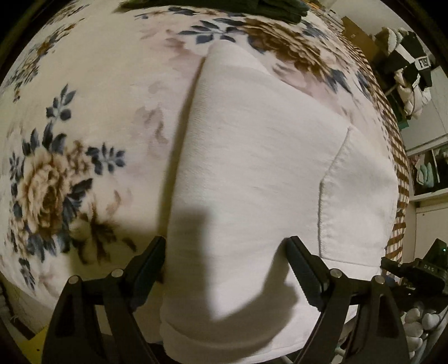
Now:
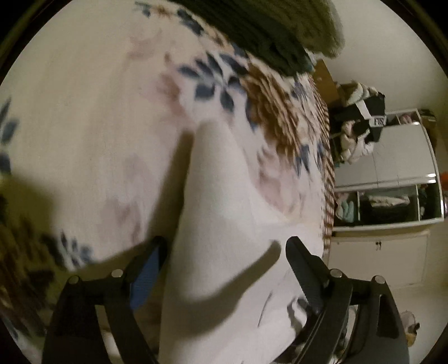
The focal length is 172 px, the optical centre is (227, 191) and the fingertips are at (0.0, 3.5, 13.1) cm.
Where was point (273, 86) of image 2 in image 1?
[278, 28]
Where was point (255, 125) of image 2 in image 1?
[263, 50]
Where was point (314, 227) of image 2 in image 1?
[378, 153]
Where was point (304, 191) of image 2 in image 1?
[349, 108]
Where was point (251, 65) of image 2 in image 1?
[248, 19]
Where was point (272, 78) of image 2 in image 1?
[275, 24]
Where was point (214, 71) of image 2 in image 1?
[210, 28]
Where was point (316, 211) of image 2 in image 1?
[377, 137]
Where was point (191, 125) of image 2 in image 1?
[199, 56]
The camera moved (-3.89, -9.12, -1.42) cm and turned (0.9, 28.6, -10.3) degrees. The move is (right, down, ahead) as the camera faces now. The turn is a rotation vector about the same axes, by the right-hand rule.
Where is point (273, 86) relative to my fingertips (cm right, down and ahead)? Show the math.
In image 1: (278, 28)
Lens distortion: too large to triangulate
Estimated depth ≈ 22.4 cm
Right of the camera ≈ 7.1 cm
Down from the camera ≈ -16.2 cm
From the fingertips = (right, down, depth) − fingertips = (7.1, -16.2, 22.4) − (0.0, 3.5, 13.1) = (7.1, -19.7, 9.3) cm
If I closed now, would that point be between the fingertips? no
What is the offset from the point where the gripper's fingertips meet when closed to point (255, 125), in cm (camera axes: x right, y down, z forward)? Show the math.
In image 1: (263, 50)
Lens distortion: too large to triangulate
Estimated depth ≈ 18.0 cm
Right of the camera ≈ 3.1 cm
Down from the camera ≈ -7.3 cm
From the fingertips = (right, down, depth) − fingertips = (3.1, -7.3, 18.0) − (0.0, 3.5, 13.1) = (3.1, -10.8, 4.9) cm
If I closed now, would that point be between the fingertips? no
